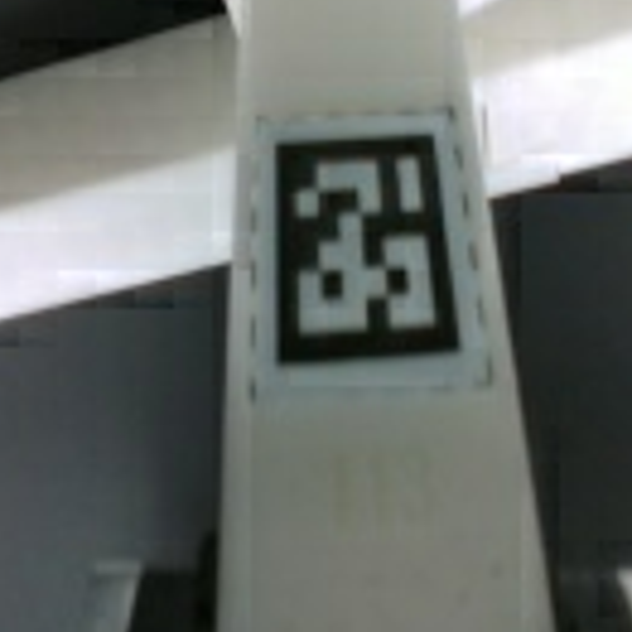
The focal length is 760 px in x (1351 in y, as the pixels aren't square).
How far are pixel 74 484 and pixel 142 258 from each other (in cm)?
11.7

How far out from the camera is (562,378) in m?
0.249

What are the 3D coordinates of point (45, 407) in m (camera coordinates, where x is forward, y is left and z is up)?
(0.268, 0.093, -0.018)

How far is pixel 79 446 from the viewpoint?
0.277m

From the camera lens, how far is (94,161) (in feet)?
0.605

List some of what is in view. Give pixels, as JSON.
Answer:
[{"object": "leg", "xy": [369, 224]}]

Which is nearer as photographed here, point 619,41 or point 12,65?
point 619,41

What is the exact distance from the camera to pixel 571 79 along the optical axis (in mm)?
162

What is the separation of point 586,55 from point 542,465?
0.129m

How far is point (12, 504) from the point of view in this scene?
0.294m

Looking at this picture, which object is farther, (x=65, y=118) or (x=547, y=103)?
(x=65, y=118)

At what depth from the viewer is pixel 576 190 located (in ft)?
0.696

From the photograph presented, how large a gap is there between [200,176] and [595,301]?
126 mm

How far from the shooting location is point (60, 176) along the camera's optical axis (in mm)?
186

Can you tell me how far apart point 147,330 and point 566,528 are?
0.525ft

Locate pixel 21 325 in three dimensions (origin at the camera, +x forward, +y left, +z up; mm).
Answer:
(249, 95, -2)

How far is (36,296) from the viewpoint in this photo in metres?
0.196
